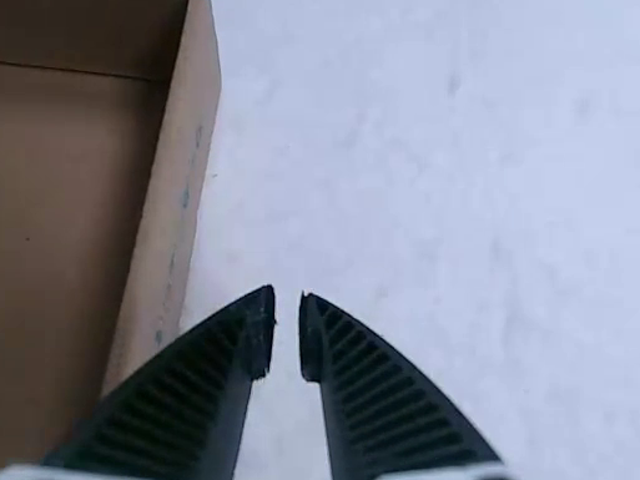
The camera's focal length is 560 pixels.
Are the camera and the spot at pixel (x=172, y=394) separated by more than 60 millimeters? Yes.
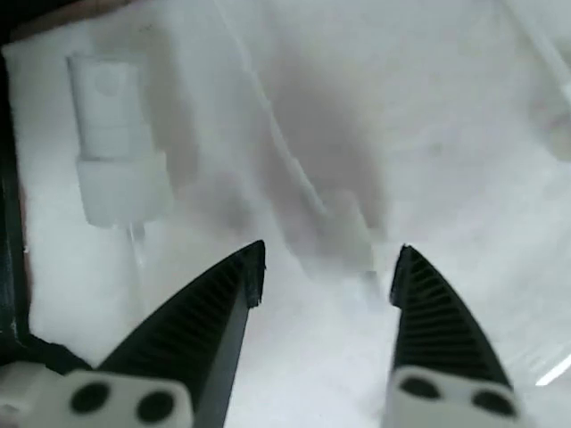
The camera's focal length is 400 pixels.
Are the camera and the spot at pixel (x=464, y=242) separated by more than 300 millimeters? No.
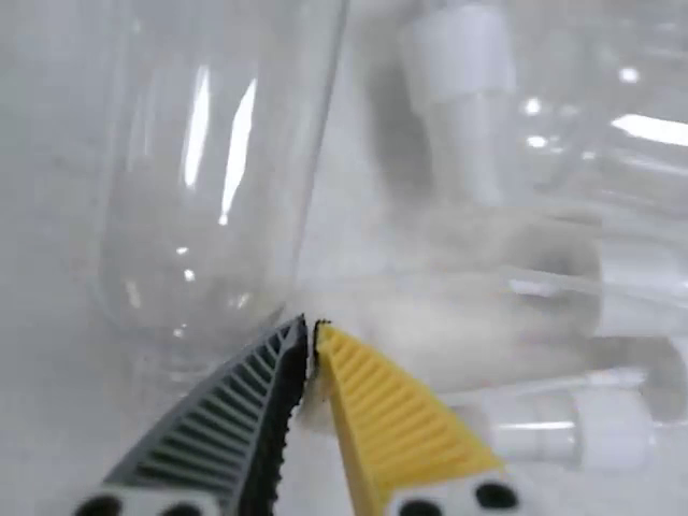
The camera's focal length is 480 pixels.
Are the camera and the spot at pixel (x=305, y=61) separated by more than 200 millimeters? No.
